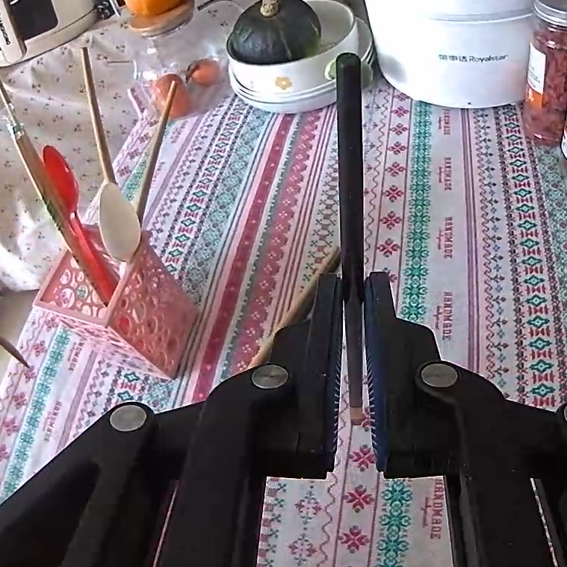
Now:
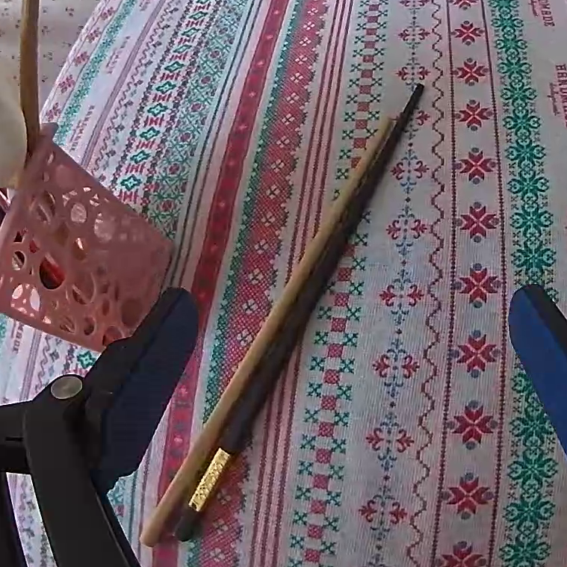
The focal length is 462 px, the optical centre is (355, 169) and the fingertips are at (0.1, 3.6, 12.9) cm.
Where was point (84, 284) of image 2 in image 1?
[151, 325]
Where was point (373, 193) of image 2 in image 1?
[323, 289]
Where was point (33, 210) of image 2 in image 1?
[134, 277]
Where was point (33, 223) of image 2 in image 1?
[133, 285]
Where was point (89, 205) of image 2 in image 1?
[159, 278]
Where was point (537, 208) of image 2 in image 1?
[418, 304]
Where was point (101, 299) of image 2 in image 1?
[157, 335]
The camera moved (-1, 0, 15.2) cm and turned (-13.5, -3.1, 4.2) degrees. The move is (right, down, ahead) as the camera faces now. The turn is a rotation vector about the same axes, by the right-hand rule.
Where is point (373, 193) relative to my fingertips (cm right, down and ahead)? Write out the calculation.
Match in image 1: (323, 289)
Lens distortion: small
Corrected for the turn = (323, 289) rotated by (13.5, 3.1, -4.2) degrees = (353, 179)
Disparity in x = 353 - 373 = -20 px
Pixels from centre = 353 - 355 = -2 px
Depth = (focal length × move right - pixels from centre × move ahead) / disparity = (462 × (-1) - (-2) × 15.2) / (-20) = (-462 - (-30.4)) / (-20) = -431.6 / (-20) = 21.6 cm
Right of the camera = (x - centre x) × depth / focal length = (373 - 355) × 21.6 / 462 = 0.8 cm
Down from the camera = (y - centre y) × depth / focal length = (193 - 169) × 21.6 / 462 = 1.1 cm
Offset = (right, down, depth) - fingertips = (0.8, 1.1, 21.6) - (0.1, 3.6, 12.9) = (0.7, -2.5, 8.7) cm
Between the fingers? no
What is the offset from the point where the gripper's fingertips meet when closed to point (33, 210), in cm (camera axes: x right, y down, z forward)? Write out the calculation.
Match in image 1: (134, 277)
Lens distortion: too large to triangulate
Estimated depth ≈ 13.6 cm
Right of the camera ≈ -11.6 cm
Down from the camera ≈ 1.5 cm
Offset = (right, down, depth) - fingertips = (-11.6, 1.5, 13.6) - (0.1, 3.6, 12.9) = (-11.7, -2.1, 0.7) cm
Between the fingers? no
